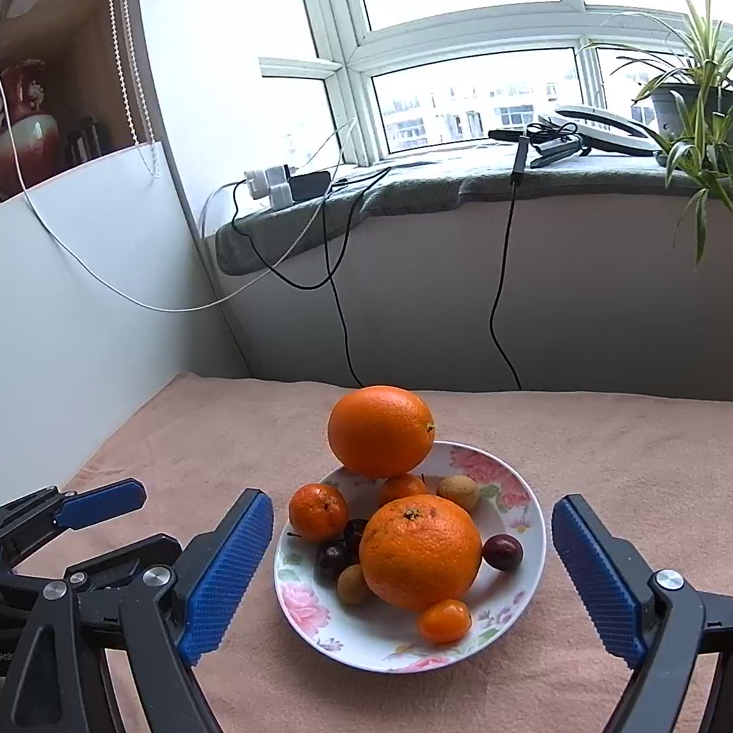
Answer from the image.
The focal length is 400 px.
Report the depth value at the tiny orange kumquat.
Answer: About 18.1 cm from the camera.
How wide is the small round mandarin, for grasping purposes?
Answer: Around 4.1 cm across.
Of the small round mandarin and the grey-covered windowsill, which is a longer way from the camera?
Answer: The grey-covered windowsill, I'd say.
